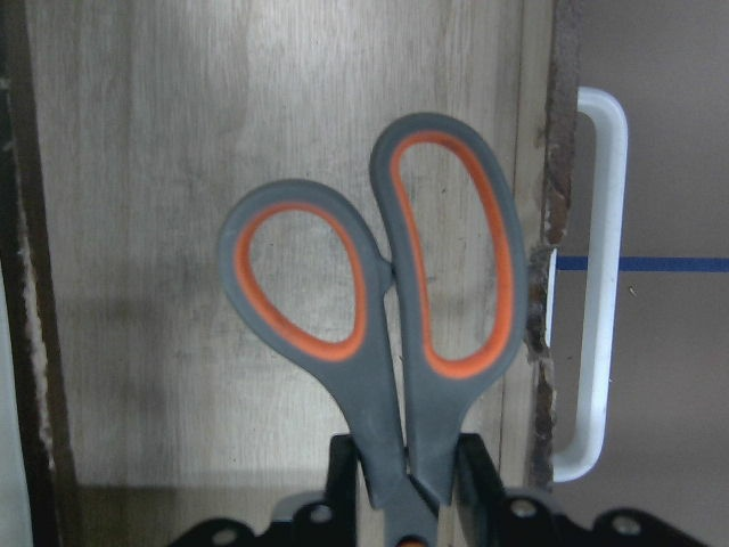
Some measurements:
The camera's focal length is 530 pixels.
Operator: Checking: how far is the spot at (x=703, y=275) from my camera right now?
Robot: approx. 36.4 cm
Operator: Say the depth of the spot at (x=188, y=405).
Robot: approx. 25.5 cm
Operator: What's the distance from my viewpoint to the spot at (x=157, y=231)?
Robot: approx. 24.1 cm
